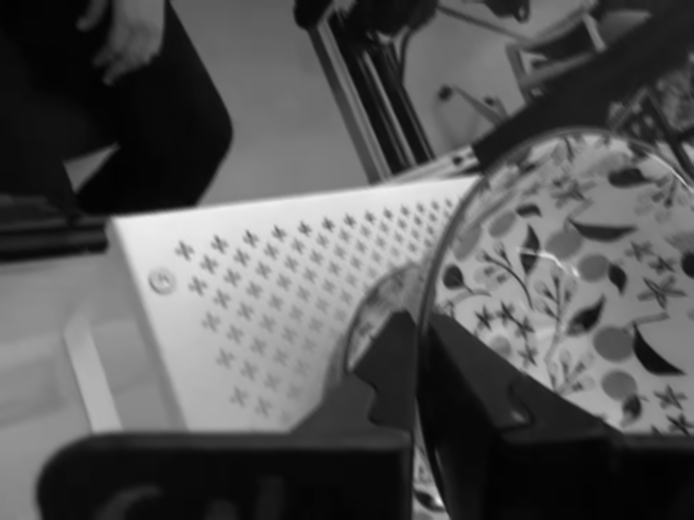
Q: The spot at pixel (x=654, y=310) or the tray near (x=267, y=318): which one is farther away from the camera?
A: the tray near (x=267, y=318)
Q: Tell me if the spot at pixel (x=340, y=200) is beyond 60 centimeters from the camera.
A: no
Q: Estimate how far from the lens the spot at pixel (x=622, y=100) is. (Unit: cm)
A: 40.3 centimeters
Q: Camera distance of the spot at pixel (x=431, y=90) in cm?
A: 213.1 centimeters
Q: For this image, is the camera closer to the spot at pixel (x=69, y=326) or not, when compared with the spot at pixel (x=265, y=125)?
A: yes
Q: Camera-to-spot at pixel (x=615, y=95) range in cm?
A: 39.9 centimeters
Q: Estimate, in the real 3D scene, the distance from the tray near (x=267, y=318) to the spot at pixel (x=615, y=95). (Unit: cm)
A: 36.8 centimeters
